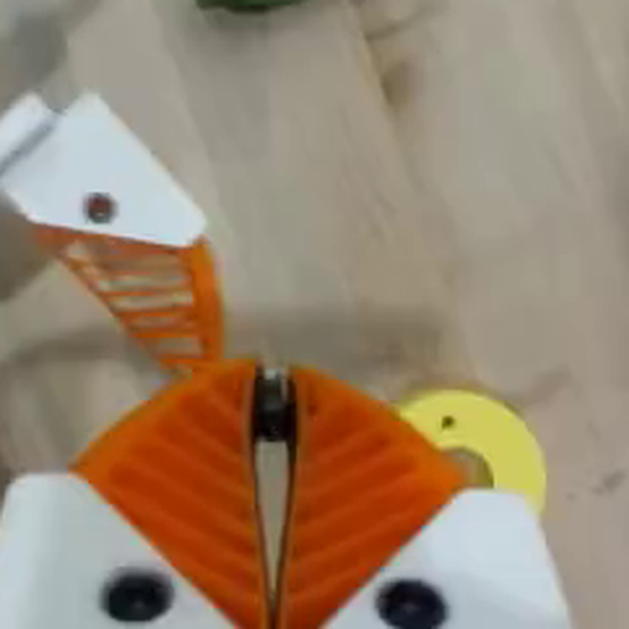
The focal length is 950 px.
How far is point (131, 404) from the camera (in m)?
0.459
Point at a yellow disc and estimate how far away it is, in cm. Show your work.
Pixel: (461, 417)
Edge pixels: (428, 393), (545, 480)
Size in the image = √((545 − 428)² + (480 − 393)²) = 146 px
Physical size ≈ 7.1 cm
Distance = focal length × physical size ÷ size in the image = 950 × 7.1 ÷ 146 = 46.2 cm
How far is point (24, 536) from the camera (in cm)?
14.1
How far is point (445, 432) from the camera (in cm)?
45.5
